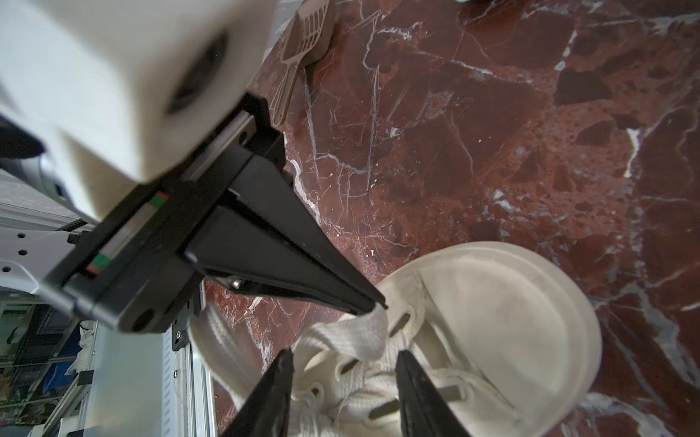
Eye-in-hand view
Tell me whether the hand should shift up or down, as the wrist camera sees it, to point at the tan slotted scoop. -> up
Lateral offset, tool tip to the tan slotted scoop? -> 3.9 cm to the left
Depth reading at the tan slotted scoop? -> 37.7 cm
